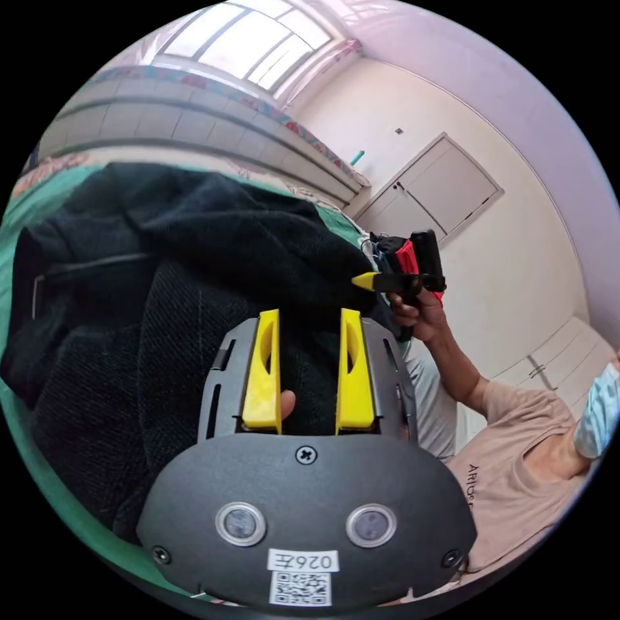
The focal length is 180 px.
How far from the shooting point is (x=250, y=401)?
68mm

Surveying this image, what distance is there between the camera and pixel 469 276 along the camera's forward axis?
6.040 ft

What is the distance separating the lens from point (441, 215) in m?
1.851

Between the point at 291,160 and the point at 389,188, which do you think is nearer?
the point at 291,160

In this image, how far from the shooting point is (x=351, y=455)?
0.144 feet

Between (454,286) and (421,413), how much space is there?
2399 millimetres

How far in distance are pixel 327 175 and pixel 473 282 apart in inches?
89.47

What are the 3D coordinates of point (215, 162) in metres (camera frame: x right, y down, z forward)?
(-0.340, -0.530, 0.479)

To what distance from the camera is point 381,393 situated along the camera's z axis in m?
0.070

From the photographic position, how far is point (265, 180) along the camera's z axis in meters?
0.639

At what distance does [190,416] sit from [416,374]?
0.510m

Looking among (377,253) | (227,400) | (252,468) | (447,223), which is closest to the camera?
(252,468)

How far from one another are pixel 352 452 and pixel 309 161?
1959 mm

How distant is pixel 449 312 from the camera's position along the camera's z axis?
2.113m

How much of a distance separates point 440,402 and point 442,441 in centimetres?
11.8

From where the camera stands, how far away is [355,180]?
2060mm

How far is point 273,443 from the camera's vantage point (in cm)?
4.7

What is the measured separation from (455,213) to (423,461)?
9.287 feet

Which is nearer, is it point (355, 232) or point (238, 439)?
point (238, 439)

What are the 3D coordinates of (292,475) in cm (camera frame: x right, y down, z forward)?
(-0.5, 4.7, 3.9)

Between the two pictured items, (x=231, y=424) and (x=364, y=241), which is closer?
(x=231, y=424)

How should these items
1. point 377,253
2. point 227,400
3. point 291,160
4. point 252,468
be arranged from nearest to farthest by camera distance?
1. point 252,468
2. point 227,400
3. point 377,253
4. point 291,160

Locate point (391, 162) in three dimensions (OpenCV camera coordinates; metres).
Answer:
(1.147, -2.097, 1.944)
